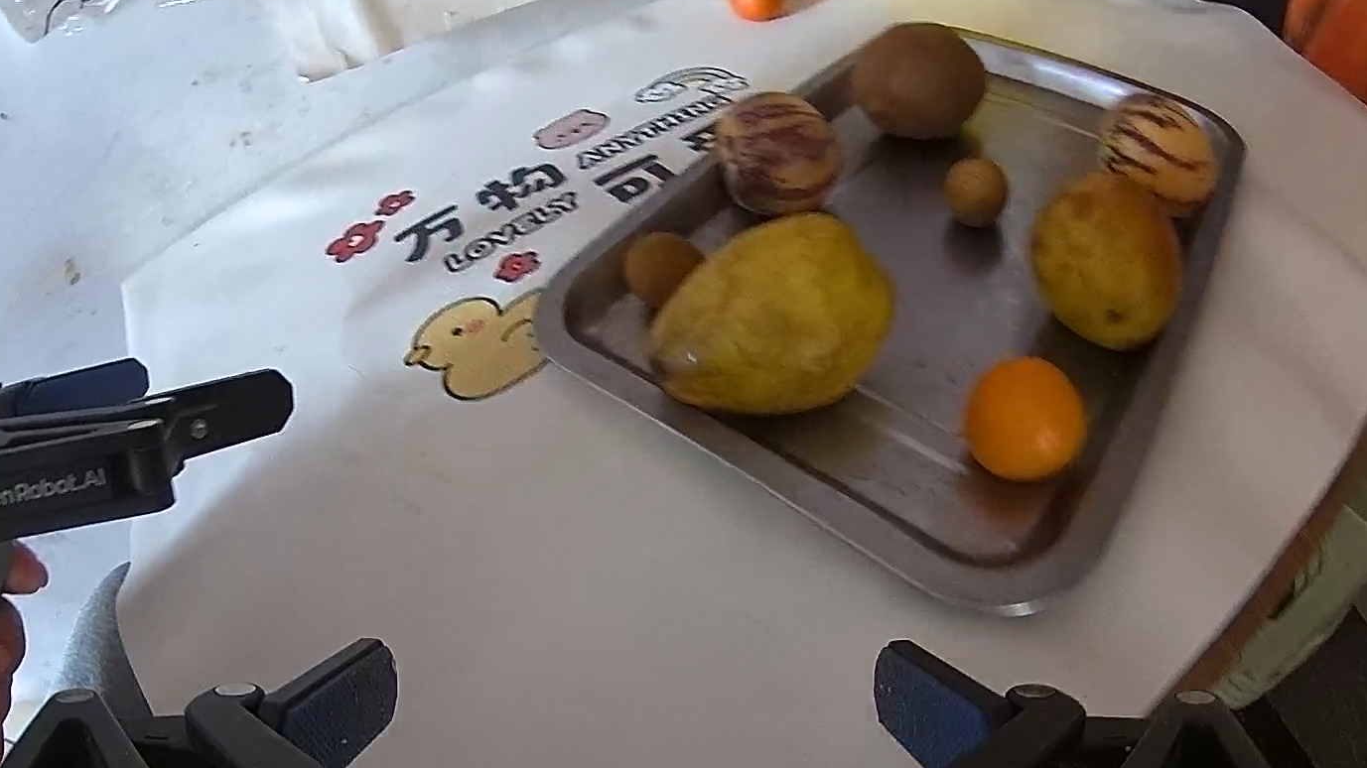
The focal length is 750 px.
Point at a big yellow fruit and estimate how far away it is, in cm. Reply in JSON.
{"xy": [777, 323], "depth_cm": 19.4}
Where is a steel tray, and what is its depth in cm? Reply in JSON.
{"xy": [877, 467], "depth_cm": 21.3}
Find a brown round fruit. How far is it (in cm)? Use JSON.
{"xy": [915, 77], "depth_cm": 27.3}
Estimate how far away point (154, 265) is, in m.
0.401
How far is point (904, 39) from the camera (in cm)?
27.6
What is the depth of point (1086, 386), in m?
0.209
